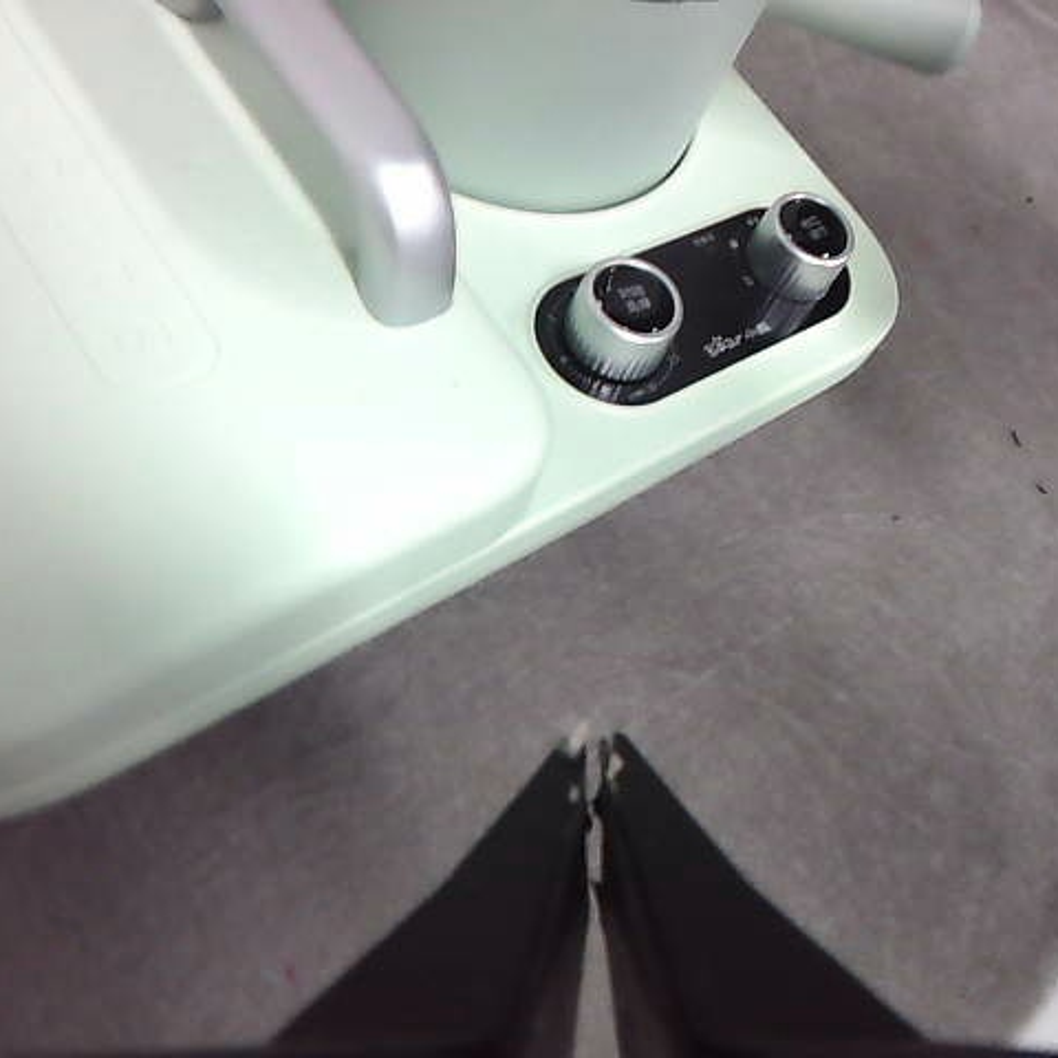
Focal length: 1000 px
Look at the handle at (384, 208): is the knob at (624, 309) to its left or its right in the photo?
a: left
b: right
b
Compared with 1 centimeter, is the knob wider?
a: Yes
b: No
a
